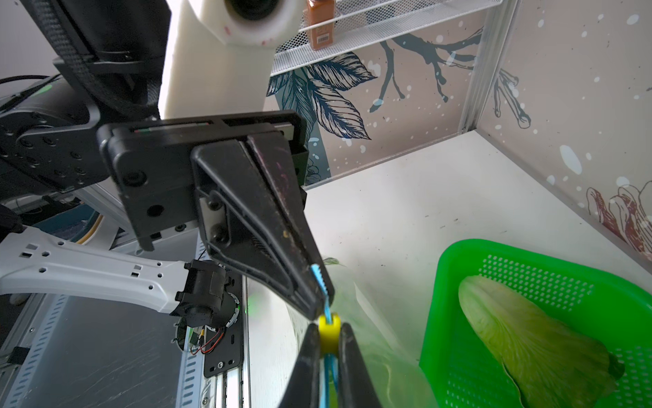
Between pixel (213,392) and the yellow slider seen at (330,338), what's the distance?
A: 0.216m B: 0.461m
B
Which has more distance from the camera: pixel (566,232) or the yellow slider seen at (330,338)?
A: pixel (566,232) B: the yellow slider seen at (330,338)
A
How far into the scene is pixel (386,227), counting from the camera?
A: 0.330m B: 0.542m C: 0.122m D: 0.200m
B
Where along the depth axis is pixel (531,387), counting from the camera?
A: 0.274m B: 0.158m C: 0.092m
A
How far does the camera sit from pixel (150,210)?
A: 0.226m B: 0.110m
B
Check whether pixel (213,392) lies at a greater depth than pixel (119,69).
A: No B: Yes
B
